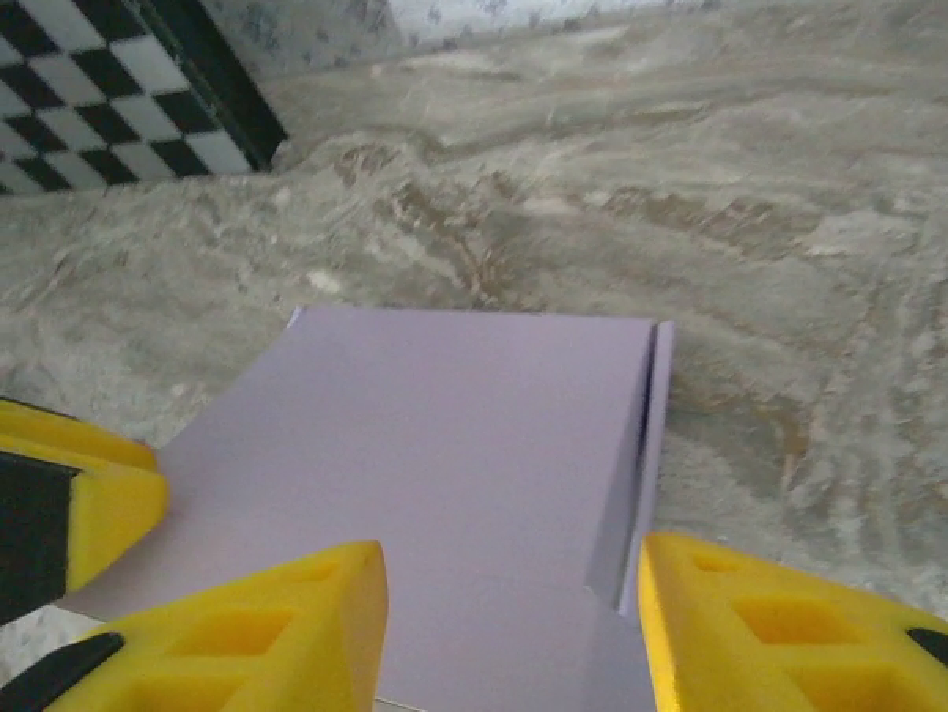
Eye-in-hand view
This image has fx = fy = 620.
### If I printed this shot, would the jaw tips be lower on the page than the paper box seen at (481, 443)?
yes

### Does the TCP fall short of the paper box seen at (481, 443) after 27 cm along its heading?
no

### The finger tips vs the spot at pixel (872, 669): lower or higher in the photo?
higher

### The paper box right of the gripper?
no

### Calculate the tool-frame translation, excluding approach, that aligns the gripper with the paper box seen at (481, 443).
1.0 cm left / 6.9 cm down

